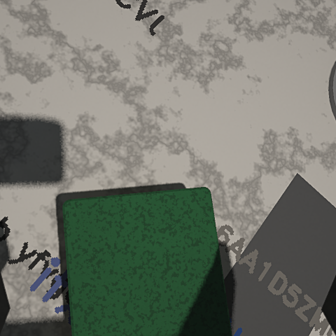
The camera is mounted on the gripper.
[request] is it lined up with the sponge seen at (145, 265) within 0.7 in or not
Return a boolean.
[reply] false
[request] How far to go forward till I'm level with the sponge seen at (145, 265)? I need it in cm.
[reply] 3.8 cm
